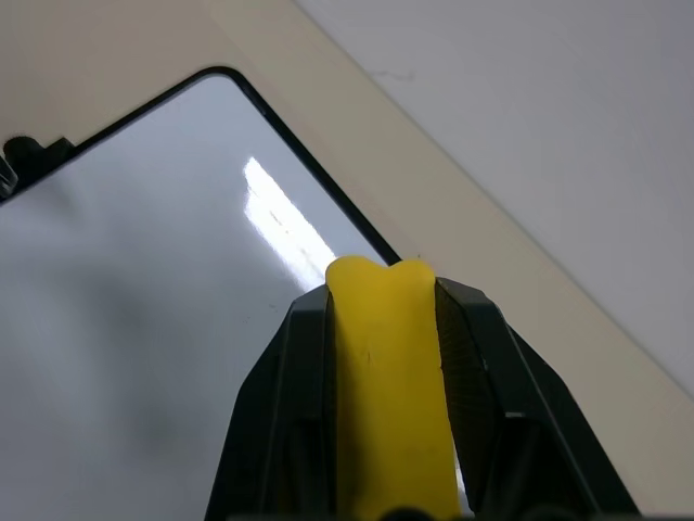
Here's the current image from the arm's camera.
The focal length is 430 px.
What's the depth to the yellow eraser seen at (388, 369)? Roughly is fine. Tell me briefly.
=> Looks like 4 inches.
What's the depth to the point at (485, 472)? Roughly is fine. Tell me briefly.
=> Looks like 3 inches.
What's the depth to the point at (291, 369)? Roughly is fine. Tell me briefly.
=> Looks like 3 inches.
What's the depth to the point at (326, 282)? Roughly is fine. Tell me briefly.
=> Looks like 4 inches.
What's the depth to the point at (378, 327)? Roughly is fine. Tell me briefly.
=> Looks like 4 inches.
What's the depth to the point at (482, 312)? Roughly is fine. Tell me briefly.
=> Looks like 3 inches.
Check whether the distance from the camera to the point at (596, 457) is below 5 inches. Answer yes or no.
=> Yes
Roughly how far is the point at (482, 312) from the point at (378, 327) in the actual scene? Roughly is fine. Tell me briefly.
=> Around 1 inch.
